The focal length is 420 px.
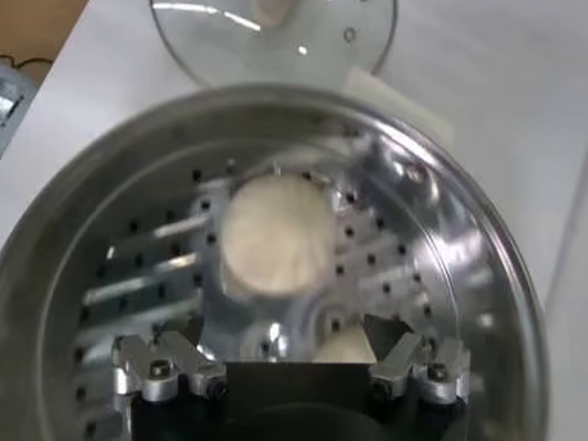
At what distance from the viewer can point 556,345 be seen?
468 millimetres

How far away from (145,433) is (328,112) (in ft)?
0.61

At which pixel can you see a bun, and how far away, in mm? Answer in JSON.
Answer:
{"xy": [278, 235], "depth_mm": 244}

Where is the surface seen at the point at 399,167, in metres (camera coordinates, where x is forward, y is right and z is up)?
(0.270, 0.066, 0.033)

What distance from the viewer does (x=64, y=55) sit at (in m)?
0.43

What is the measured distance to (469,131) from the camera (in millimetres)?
502

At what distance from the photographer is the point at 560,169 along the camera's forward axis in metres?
0.52

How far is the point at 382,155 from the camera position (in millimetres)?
269

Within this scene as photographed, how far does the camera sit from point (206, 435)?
0.12 m

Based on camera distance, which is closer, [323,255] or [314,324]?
[323,255]

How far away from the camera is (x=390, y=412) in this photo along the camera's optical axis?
0.14 meters

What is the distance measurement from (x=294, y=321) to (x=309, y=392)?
5.26 inches

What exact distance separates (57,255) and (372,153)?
0.20m

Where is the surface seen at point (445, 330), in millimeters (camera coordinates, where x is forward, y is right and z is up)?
(290, 102, -74)

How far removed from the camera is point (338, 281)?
0.29 meters

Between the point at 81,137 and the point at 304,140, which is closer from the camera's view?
the point at 304,140

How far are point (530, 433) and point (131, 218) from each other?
0.867 ft

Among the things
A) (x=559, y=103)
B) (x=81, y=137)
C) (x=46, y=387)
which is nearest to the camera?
(x=46, y=387)
